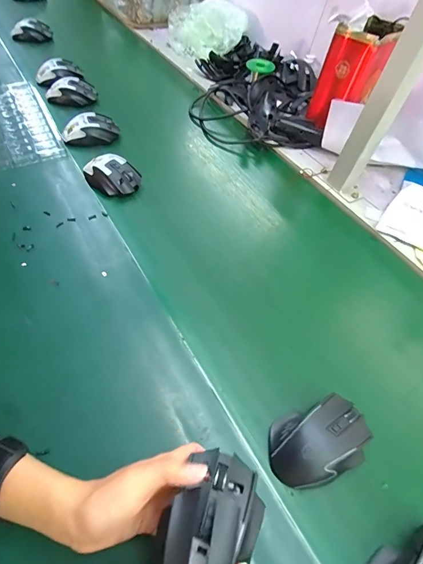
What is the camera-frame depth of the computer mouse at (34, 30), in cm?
99.2
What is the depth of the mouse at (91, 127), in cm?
69.4
